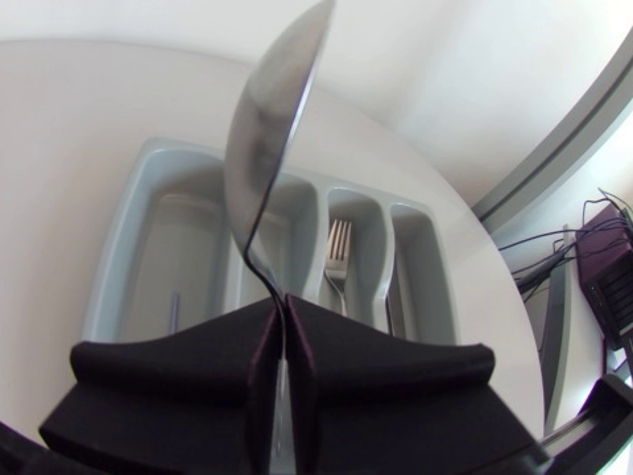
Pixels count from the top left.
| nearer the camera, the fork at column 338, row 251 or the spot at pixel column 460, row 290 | the fork at column 338, row 251 |
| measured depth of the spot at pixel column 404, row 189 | 0.408 m |
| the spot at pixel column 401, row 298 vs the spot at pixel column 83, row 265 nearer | the spot at pixel column 83, row 265 |
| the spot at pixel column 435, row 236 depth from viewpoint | 0.286 m |
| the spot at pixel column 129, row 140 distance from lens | 0.264 m |
